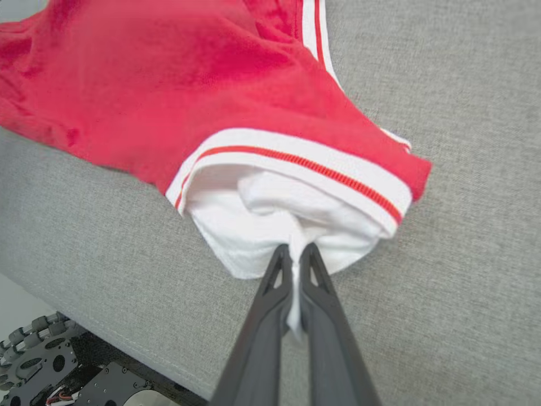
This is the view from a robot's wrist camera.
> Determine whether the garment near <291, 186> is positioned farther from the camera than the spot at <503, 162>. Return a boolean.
False
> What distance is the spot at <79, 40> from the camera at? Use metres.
0.226
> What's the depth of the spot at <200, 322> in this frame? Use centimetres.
16.3
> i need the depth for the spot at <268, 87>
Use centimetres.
15.8
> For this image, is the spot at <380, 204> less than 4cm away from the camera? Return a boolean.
False
